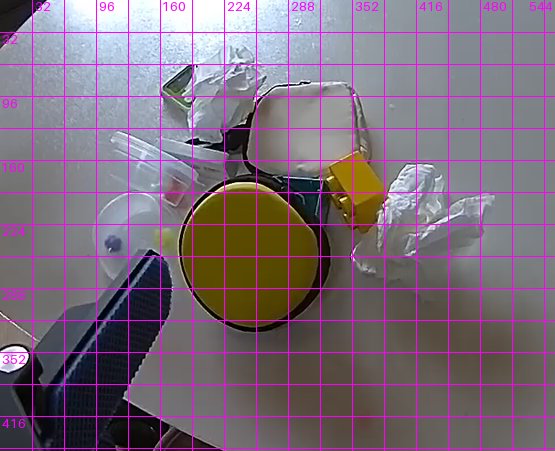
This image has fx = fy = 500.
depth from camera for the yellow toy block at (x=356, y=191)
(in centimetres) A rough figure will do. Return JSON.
{"answer_cm": 26}

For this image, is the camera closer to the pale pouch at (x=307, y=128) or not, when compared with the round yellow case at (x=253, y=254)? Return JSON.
{"answer": false}

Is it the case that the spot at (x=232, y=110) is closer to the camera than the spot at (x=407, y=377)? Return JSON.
{"answer": false}

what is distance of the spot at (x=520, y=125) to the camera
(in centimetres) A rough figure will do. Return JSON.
{"answer_cm": 29}

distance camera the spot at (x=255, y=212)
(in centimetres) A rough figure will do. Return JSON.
{"answer_cm": 25}

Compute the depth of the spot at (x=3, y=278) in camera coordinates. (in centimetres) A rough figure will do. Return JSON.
{"answer_cm": 33}

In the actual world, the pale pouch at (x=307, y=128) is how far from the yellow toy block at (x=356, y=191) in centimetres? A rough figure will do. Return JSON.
{"answer_cm": 7}

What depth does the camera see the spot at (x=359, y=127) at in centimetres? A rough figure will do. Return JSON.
{"answer_cm": 31}

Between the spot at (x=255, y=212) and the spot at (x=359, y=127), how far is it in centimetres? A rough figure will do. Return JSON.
{"answer_cm": 10}

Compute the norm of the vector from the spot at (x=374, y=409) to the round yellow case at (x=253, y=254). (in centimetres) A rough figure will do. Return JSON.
{"answer_cm": 10}

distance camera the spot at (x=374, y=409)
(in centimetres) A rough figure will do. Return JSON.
{"answer_cm": 24}

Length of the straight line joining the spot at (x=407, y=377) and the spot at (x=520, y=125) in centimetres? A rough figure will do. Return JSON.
{"answer_cm": 18}

